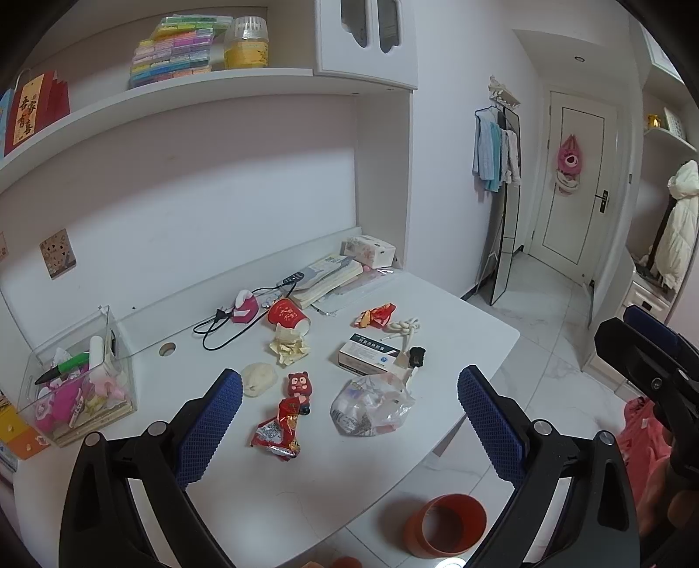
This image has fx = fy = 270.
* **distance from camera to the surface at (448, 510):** 0.739 metres.
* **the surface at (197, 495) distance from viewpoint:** 0.282 metres.
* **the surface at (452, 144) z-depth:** 1.037 metres.
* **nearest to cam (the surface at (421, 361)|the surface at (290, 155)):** The surface at (421, 361).
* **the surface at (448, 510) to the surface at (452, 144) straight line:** 1.564 metres.
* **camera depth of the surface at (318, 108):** 0.588 metres.
